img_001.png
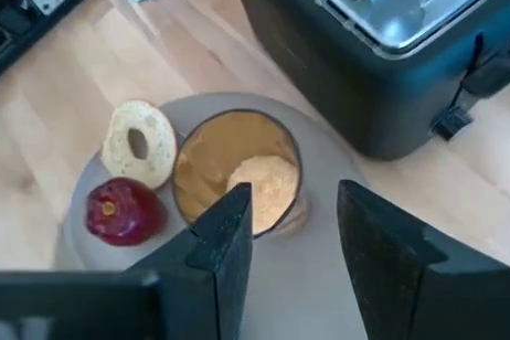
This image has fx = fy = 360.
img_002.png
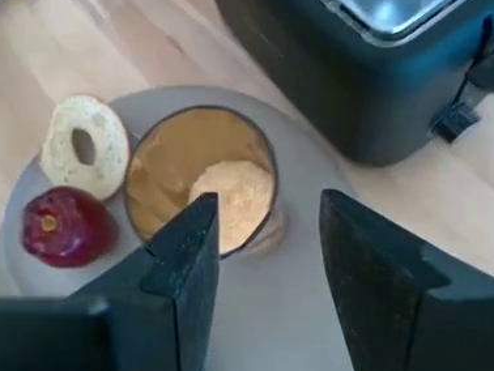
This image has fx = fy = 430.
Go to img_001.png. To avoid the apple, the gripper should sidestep right.
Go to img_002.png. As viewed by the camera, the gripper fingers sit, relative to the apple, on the right.
